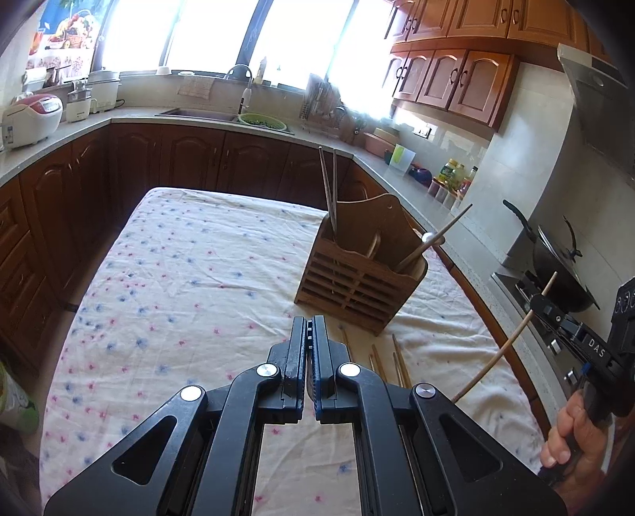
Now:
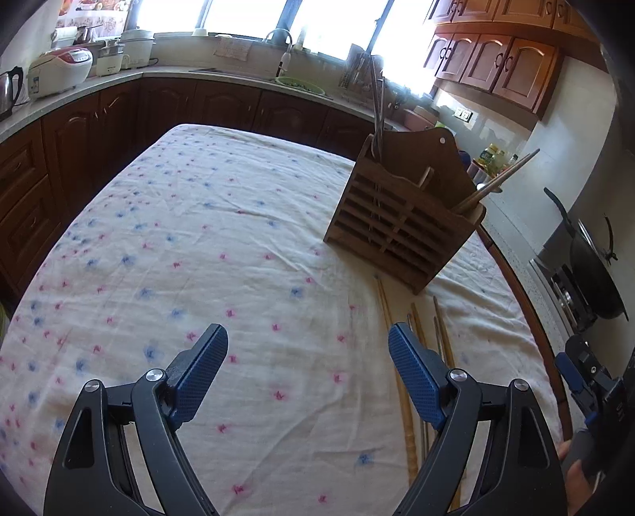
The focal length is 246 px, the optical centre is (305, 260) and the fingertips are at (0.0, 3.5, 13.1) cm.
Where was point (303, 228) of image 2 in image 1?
[276, 294]
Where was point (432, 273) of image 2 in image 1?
[387, 319]
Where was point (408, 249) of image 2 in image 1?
[365, 305]
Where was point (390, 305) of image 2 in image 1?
[353, 350]
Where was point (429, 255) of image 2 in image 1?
[382, 307]
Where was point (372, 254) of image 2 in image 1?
[335, 310]
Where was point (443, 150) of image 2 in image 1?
[391, 214]
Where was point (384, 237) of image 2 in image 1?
[343, 298]
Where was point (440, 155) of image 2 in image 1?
[388, 218]
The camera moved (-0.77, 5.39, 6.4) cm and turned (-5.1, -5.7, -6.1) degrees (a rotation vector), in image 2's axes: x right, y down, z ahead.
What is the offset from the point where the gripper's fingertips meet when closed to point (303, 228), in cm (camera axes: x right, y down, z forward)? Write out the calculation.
Match in image 1: (276, 294)
Lens distortion: small
Without the rotation = (276, 294) rotated by (5.1, 5.7, 6.1) degrees = (298, 270)
Disparity in y = 270 - 228 = 42 px
Pixels from centre = 270 - 260 = 10 px
Depth = (focal length * move down - pixels from centre * move ahead) / disparity = (246 * 5.39 - 10 * 6.4) / 42 = (1325.94 - 64) / 42 = 1261.94 / 42 = 30.0 cm
Right of the camera = (x - centre x) * depth / focal length = (303 - 305) * 30.0 / 246 = -0.2 cm
Down from the camera = (y - centre y) * depth / focal length = (228 - 260) * 30.0 / 246 = -3.9 cm
Offset = (right, down, depth) - fingertips = (-0.2, -3.9, 30.0) - (0.0, 3.5, 13.1) = (-0.2, -7.4, 16.9) cm
Between the fingers? no
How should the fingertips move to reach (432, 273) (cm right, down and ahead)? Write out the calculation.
Match in image 1: (387, 319)
Lens distortion: too large to triangulate
Estimated depth ≈ 26.2 cm
Right of the camera ≈ 15.0 cm
Down from the camera ≈ 1.5 cm
Offset = (right, down, depth) - fingertips = (15.0, 1.5, 26.2) - (0.0, 3.5, 13.1) = (15.0, -2.0, 13.1) cm
Between the fingers? no
